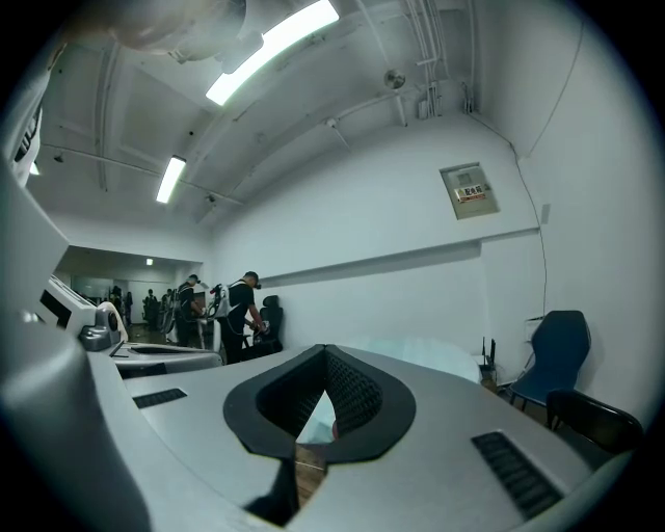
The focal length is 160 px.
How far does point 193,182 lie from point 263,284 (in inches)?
90.35

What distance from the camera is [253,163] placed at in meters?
1.96

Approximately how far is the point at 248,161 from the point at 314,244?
175.4 centimetres

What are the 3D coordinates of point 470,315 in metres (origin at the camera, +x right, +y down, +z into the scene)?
(1.261, 0.450, 1.119)

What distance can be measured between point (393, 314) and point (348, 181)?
5.047 feet

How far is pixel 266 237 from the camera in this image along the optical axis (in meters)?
2.28

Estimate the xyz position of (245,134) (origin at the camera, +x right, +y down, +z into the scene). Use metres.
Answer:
(-1.135, -1.745, 1.570)

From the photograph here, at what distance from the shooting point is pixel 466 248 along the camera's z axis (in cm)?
119.9

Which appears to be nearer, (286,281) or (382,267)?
(382,267)

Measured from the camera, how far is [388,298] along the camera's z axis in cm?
151.5

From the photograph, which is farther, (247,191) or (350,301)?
(247,191)

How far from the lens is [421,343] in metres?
0.92

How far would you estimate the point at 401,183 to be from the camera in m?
1.40

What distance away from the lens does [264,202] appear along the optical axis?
95.02 inches

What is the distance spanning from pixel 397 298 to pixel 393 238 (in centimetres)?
59.1

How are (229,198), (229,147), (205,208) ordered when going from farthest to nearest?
1. (205,208)
2. (229,198)
3. (229,147)

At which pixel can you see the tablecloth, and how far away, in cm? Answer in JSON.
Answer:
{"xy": [431, 355], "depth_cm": 70.9}

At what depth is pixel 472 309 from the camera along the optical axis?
43.99 inches
